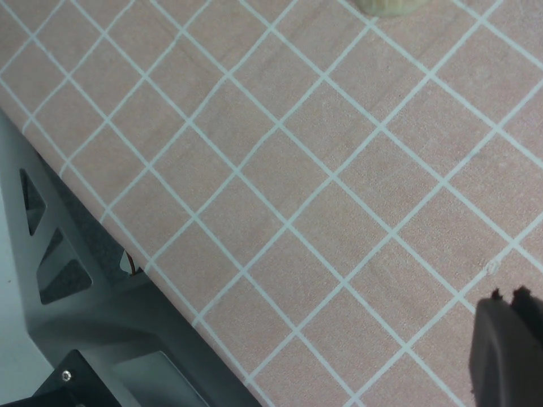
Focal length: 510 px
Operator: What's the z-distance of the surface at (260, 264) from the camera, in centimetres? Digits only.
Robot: 32
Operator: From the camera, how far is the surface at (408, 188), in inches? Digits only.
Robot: 11
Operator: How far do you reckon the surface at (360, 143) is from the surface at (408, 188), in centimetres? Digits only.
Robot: 4
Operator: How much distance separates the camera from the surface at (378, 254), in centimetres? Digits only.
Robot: 29
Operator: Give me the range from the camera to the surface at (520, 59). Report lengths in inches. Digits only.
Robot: 11
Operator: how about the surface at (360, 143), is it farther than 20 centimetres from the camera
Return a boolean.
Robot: true
